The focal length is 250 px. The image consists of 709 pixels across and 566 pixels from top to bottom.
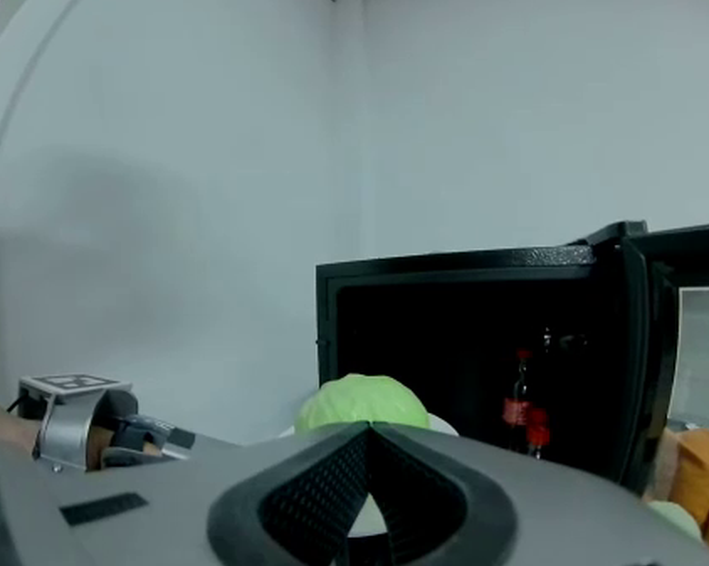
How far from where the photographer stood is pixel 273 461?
67mm

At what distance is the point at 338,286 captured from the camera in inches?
13.54

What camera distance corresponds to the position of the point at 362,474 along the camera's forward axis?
0.090 metres

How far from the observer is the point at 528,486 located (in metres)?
0.047

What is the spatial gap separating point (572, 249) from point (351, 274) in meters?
0.256

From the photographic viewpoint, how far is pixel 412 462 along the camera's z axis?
71mm

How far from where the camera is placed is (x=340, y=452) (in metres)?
0.078

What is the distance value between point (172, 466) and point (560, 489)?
0.111 metres

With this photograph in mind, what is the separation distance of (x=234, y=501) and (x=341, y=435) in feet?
0.161

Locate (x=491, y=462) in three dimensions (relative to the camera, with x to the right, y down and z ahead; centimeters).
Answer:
(4.2, 5.6, 6.1)

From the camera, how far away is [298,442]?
0.266ft

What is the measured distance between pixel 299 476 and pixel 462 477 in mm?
47

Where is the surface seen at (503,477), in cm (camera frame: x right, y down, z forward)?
(4.2, 5.5, 5.3)

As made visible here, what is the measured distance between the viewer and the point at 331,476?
0.073 meters

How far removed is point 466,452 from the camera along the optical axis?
7.0 centimetres

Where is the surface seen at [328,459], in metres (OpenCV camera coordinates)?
(-0.009, 0.058, 0.072)
